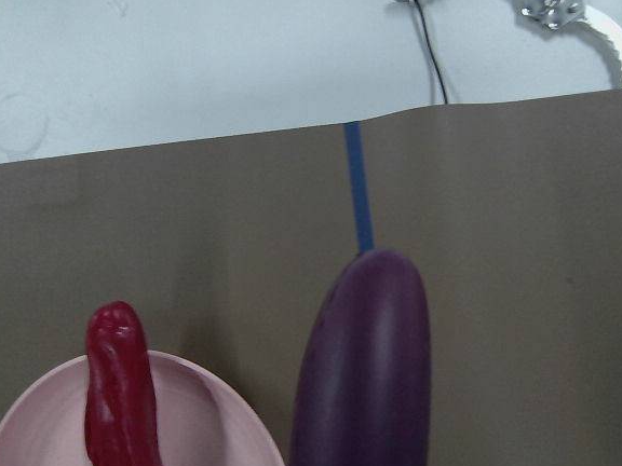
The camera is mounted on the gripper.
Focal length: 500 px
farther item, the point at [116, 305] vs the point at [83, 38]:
the point at [83, 38]
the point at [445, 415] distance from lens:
311 millimeters
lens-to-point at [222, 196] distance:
343 millimeters
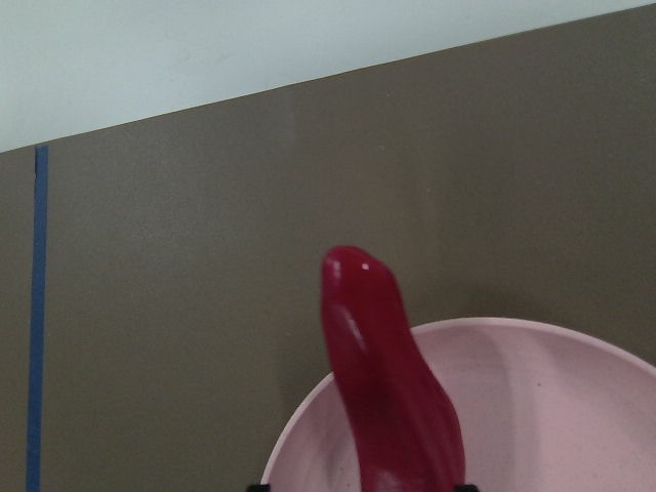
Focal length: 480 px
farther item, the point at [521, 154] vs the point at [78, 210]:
the point at [78, 210]
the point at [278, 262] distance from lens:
253 millimeters
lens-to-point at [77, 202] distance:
296 millimeters
